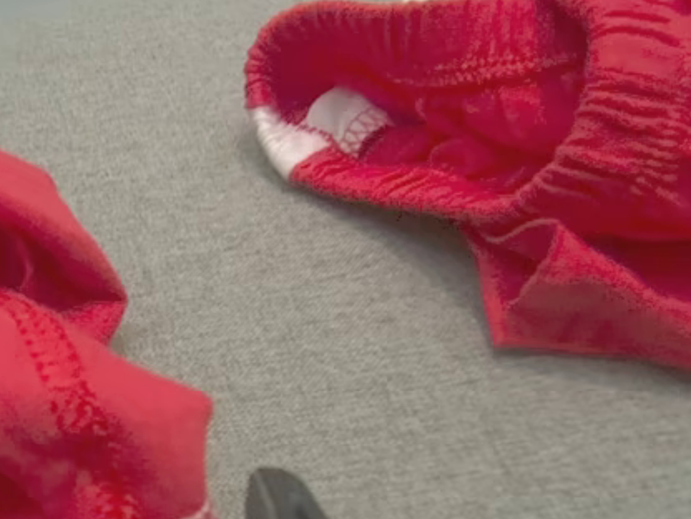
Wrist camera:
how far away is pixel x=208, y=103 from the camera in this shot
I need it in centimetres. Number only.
24.5

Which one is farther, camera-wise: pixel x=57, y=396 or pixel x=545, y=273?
pixel x=545, y=273

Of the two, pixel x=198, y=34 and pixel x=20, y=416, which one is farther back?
pixel x=198, y=34

